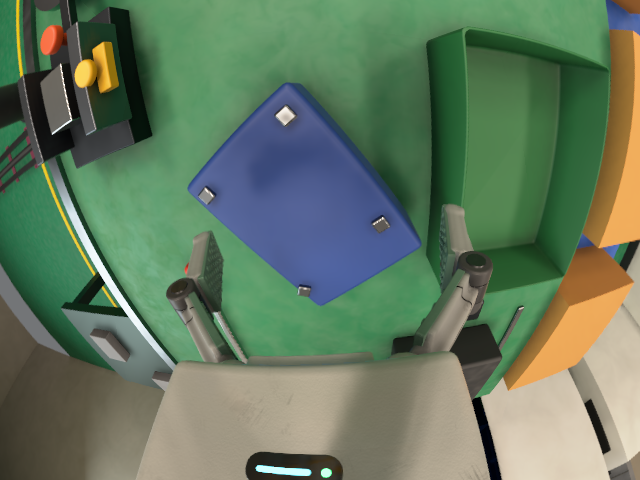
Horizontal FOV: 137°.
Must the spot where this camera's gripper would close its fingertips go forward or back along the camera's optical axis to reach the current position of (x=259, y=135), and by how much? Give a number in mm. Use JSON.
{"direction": "forward", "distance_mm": 44}

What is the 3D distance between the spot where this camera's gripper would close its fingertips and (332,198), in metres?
0.08

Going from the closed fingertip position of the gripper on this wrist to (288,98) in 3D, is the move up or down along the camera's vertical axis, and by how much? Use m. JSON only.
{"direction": "up", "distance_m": 0.105}

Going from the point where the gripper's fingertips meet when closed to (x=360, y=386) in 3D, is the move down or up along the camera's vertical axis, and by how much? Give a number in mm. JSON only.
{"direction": "down", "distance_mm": 36}

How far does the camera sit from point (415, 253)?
35.7cm

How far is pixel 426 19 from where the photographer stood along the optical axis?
0.20 metres

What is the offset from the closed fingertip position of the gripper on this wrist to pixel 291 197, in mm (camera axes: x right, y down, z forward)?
(-28, -33, 74)

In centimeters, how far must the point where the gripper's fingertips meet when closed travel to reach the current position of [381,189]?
9.5

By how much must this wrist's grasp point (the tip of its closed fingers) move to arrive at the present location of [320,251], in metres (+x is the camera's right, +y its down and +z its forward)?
(-0.003, 0.015, 0.104)

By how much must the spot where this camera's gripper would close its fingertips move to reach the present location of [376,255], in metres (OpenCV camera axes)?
(0.053, 0.019, 0.105)

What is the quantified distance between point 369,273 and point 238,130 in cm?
18.8

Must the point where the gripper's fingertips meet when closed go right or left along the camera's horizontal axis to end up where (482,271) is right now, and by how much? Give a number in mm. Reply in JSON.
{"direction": "right", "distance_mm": 61}

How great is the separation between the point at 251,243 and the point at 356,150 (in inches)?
5.40

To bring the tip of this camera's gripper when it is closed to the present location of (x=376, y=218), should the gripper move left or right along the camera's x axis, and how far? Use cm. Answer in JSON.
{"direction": "right", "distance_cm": 4.8}

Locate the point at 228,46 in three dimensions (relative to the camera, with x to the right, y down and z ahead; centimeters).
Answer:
(-9.7, -20.6, 22.2)

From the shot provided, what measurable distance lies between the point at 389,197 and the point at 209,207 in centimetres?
16.9

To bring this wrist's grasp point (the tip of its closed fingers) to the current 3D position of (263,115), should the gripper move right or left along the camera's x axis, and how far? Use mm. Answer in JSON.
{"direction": "left", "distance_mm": 48}

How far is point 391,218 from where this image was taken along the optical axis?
0.24 m

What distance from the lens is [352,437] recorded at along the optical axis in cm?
4.3

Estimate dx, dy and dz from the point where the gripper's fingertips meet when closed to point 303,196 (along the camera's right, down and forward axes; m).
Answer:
(-0.018, -0.034, 0.073)
